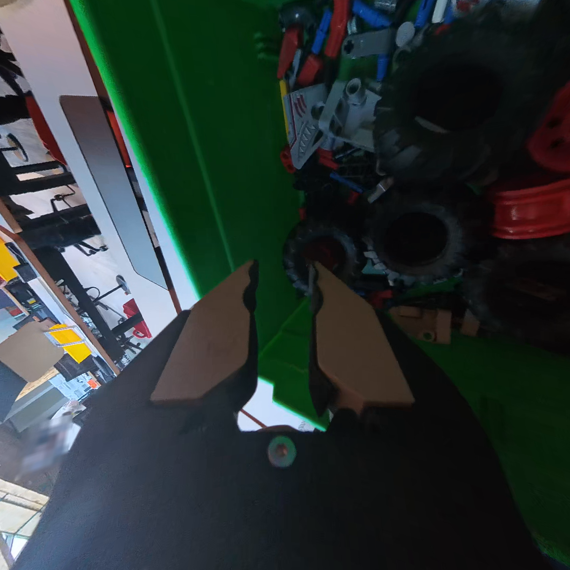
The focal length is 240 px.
<question>Tell me the distance from the viewpoint to pixel [4, 431]. In centimeters, please.</question>
<answer>About 406.4 cm.</answer>
<question>What's the distance to pixel [476, 154] from the camera position in centimeters?</question>
<answer>Somewhere near 7.8 cm.</answer>
<question>hey which is further back, pixel [122, 268] or pixel [492, 5]</question>
<answer>That would be pixel [122, 268].</answer>
<question>Checking: how far is pixel [472, 176] from my camera right now in centimeters?</question>
<answer>I'd estimate 8.6 cm.</answer>
<question>the camera and pixel [22, 152] more than 100 cm apart?</question>
<answer>yes</answer>
<question>Looking at this photo, what's the depth of pixel [479, 210] in centimeters?</question>
<answer>10.4 cm.</answer>
